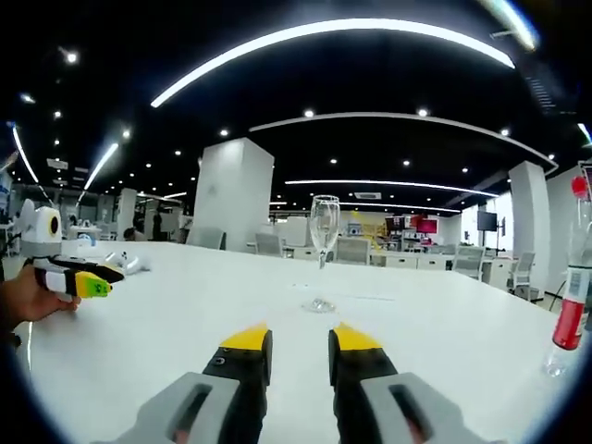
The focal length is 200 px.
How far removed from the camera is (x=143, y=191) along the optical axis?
5.41 meters

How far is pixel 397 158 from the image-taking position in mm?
3782

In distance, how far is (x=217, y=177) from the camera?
9.581 feet

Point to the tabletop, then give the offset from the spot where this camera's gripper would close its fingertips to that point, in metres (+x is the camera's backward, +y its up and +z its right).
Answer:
[444,324], offset (-0.138, -0.114, 0.266)

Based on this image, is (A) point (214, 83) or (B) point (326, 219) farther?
(A) point (214, 83)

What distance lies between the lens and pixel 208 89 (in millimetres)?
2001

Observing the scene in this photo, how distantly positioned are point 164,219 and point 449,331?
700.7 cm

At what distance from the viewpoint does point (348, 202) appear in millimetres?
5373

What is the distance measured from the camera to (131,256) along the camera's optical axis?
66.2 cm

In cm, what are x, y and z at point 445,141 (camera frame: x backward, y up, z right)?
(-263.6, 179.4, 281.7)

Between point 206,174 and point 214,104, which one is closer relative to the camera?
point 214,104

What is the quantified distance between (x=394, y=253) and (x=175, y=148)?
4.81 meters

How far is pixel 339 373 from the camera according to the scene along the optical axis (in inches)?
2.55

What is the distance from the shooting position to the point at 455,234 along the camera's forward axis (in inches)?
177.27

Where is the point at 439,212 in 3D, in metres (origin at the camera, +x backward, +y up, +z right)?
(-4.930, 0.705, 4.421)

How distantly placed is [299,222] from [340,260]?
741 millimetres

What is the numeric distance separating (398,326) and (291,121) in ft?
10.19
